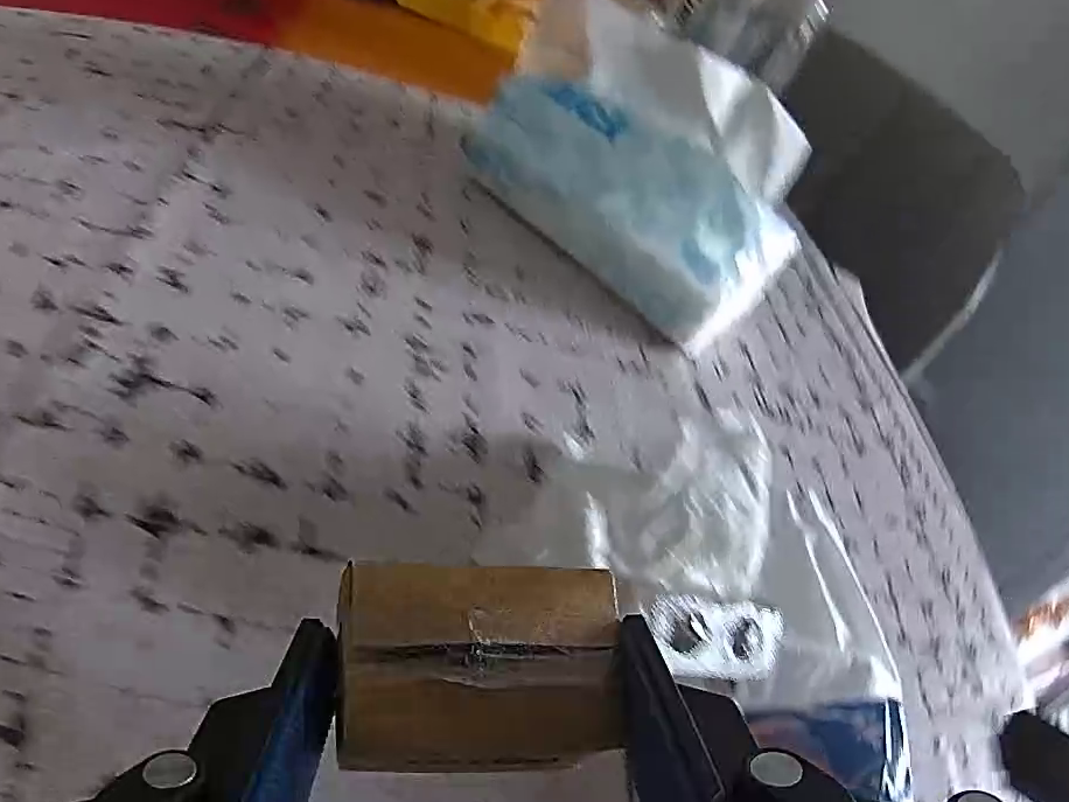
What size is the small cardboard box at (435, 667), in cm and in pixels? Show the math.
True size ≈ 4.3 cm
Edge pixels: (340, 666), (611, 669)
Size in the image = √((611 − 340)² + (669 − 666)²) = 271 px
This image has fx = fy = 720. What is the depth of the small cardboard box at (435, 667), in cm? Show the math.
Depth = focal length × true size ÷ size in the image = 720 × 4.3 ÷ 271 = 11.4 cm
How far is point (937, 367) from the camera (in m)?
1.114
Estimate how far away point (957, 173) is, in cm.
63.1
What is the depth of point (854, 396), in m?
0.352
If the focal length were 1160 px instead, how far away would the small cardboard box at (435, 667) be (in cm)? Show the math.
Depth = focal length × true size ÷ size in the image = 1160 × 4.3 ÷ 271 = 18.4 cm
